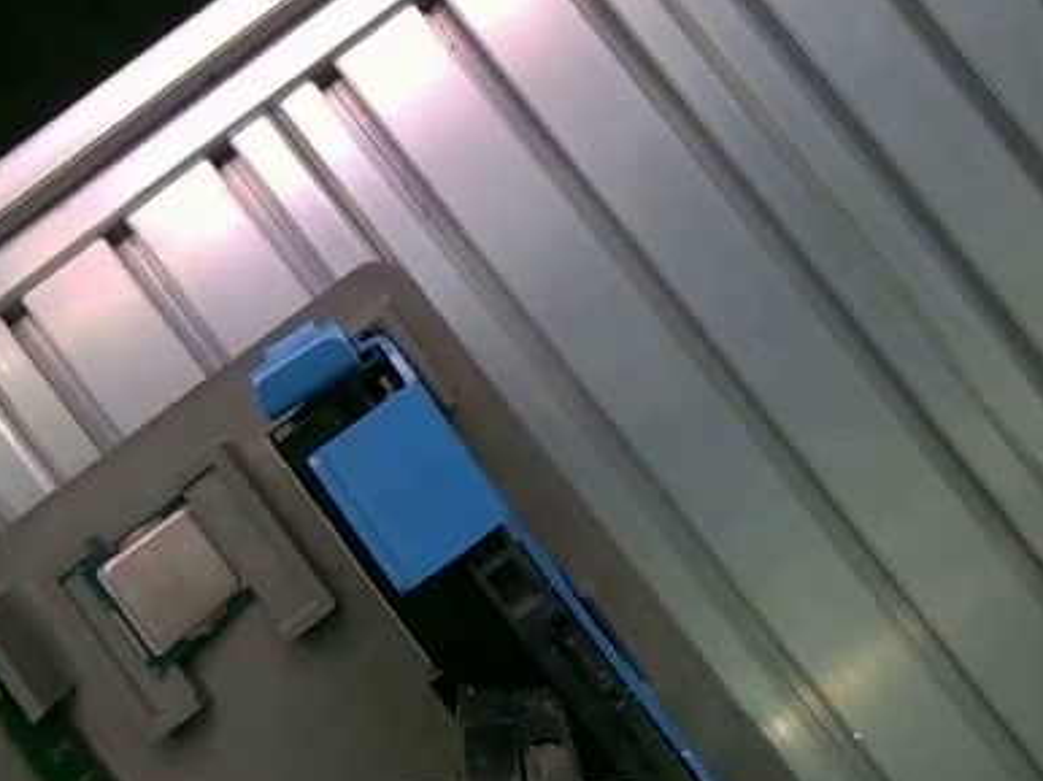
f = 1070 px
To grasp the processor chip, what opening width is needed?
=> About 3.1 cm across.
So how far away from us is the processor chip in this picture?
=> Depth: 30.1 cm.
